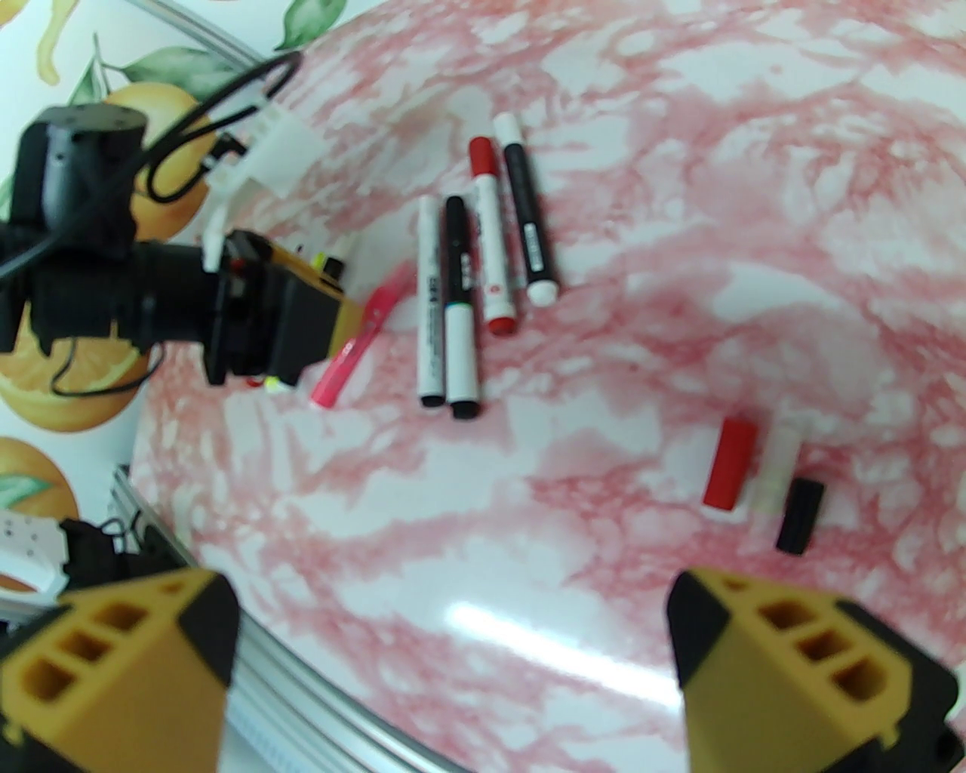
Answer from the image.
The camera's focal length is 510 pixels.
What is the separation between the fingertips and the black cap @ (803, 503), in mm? The black cap @ (803, 503) is 151 millimetres away.
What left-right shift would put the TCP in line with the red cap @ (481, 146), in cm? I'd say 1.6 centimetres right.
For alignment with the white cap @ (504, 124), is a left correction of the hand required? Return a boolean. False
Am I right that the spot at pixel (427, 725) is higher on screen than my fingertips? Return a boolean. False.
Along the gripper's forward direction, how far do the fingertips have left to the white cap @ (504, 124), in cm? That'd be 28.7 centimetres.
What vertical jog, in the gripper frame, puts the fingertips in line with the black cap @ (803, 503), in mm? Shift 36 millimetres down.
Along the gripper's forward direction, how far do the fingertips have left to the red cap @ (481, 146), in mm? 286 millimetres in the pointing direction.
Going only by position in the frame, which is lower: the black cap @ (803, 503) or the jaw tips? The jaw tips are lower in the frame.
